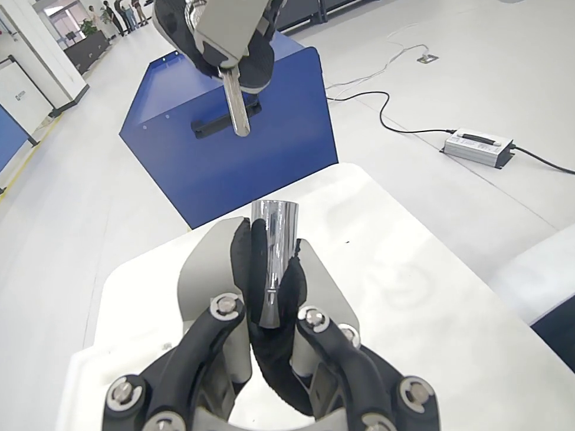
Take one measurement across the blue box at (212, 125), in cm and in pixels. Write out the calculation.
Actual size: about 40.1 cm
Edges: (139, 160), (321, 76)
Apparent size = sqrt((321 - 139)^2 + (160 - 76)^2) = 200 px
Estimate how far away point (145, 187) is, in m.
2.16
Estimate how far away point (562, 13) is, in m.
1.96
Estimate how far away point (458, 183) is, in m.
1.27
